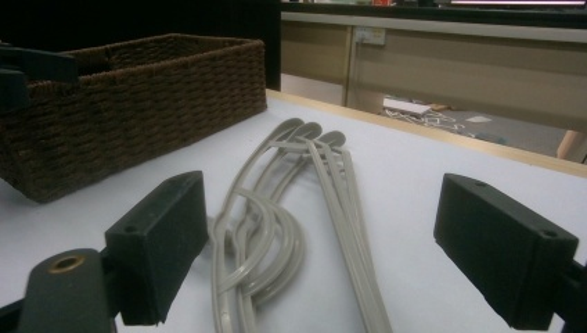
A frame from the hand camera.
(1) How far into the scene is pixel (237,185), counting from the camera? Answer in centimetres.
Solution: 31.8 centimetres.
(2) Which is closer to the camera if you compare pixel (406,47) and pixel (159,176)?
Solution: Pixel (159,176).
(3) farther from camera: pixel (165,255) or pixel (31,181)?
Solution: Pixel (31,181).
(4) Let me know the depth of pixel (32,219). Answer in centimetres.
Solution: 30.4 centimetres.
